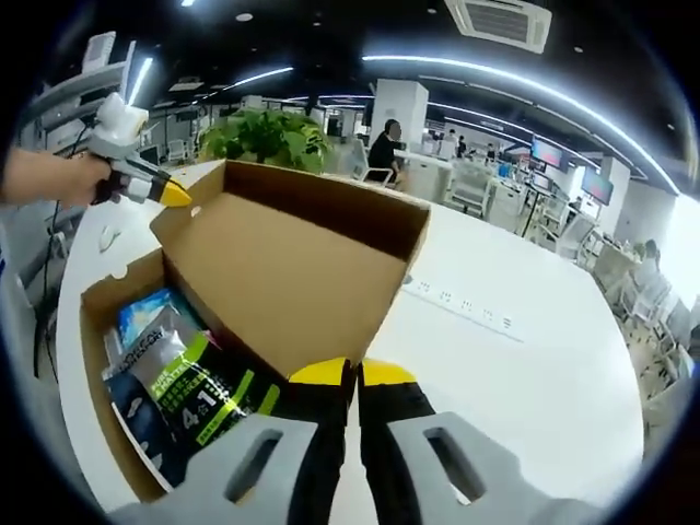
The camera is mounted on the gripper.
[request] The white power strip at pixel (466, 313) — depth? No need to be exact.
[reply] Around 1 ft.
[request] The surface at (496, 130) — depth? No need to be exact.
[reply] Around 15 ft.
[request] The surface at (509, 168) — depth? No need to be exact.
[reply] Around 13 ft.
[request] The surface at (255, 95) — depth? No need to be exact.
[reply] Around 15 ft.
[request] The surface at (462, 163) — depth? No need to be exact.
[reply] Around 8 ft.
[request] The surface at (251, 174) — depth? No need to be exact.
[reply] Around 1 ft.
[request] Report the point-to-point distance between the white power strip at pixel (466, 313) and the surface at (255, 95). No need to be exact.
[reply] About 23 ft, straight-line.
